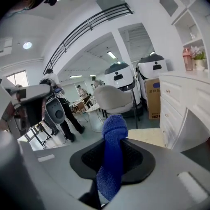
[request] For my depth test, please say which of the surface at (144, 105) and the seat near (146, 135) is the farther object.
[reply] My answer is the surface at (144, 105).
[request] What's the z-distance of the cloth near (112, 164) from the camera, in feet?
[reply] It's roughly 0.2 feet from the lens.
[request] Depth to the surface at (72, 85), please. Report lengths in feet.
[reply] The depth is 16.1 feet.
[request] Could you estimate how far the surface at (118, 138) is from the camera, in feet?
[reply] About 0.3 feet.
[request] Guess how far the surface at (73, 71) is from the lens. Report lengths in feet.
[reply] The depth is 12.8 feet.
